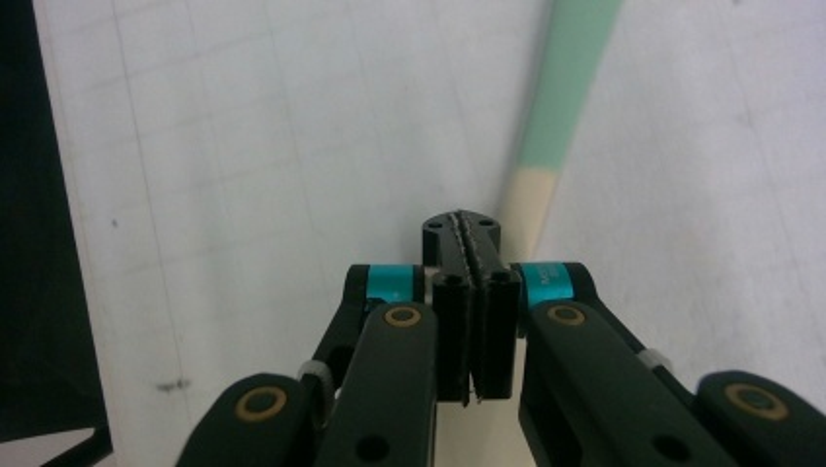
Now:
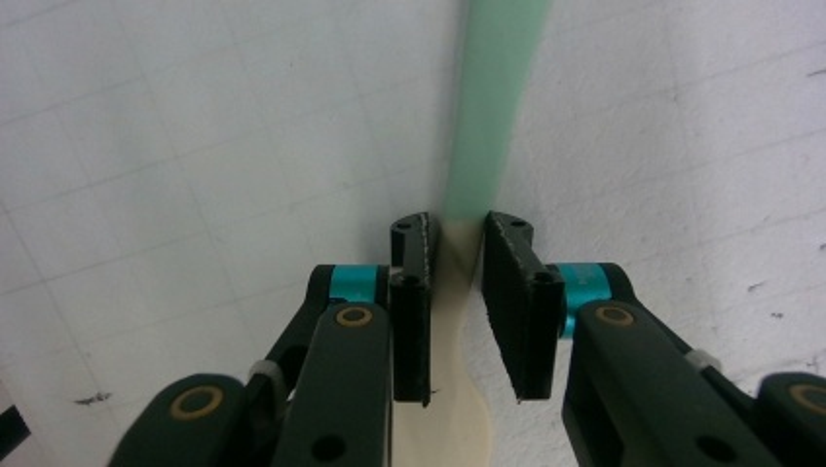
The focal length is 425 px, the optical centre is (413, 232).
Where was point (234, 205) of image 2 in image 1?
[340, 202]
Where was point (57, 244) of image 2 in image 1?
[181, 229]
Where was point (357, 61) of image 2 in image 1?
[460, 86]
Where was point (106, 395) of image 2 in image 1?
[186, 382]
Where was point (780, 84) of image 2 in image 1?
out of view
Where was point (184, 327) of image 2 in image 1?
[273, 316]
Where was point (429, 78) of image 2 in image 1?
[521, 101]
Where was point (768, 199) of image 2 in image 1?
out of view
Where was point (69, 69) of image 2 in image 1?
[228, 87]
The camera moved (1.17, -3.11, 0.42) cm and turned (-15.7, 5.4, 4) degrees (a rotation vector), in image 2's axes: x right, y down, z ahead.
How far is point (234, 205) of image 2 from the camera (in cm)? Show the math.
Match in image 1: (340, 202)
Lens distortion: small
With the camera's turn undone = (340, 202) rotated by (15.7, -5.4, -4) degrees = (286, 85)
Shift in y = 85 - 205 = -120 px
Pixels from centre = 85 - 232 = -147 px
Depth = (focal length * move down - pixels from centre * move ahead) / shift = (425 * (-3.11) - (-147) * 0.42) / (-120) = (-1321.75 - (-61.74)) / (-120) = -1260.01 / (-120) = 10.5 cm
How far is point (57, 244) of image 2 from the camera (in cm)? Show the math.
Match in image 1: (181, 229)
Lens distortion: small
With the camera's turn undone = (181, 229) rotated by (15.7, -5.4, -4) degrees = (112, 125)
Shift in y = 125 - 244 = -119 px
Pixels from centre = 125 - 232 = -107 px
Depth = (focal length * move down - pixels from centre * move ahead) / shift = (425 * (-3.11) - (-107) * 0.42) / (-119) = (-1321.75 - (-44.94)) / (-119) = -1276.81 / (-119) = 10.7 cm
